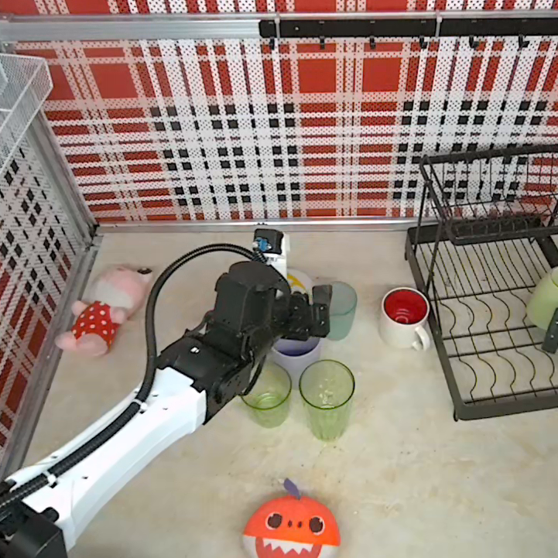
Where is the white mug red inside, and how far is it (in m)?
(405, 311), 1.066 m
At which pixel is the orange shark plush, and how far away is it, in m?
(288, 540), 0.755 m
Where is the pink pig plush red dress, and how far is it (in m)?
(97, 320), 1.003 m
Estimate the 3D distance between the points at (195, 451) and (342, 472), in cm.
23.8
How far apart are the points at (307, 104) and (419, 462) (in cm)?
66.4
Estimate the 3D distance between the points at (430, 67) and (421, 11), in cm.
10.7
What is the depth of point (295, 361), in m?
0.90
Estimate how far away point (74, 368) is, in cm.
99.2
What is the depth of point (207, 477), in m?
0.89
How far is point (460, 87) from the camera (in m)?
1.04
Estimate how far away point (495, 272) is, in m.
1.12
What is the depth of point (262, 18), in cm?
89.8
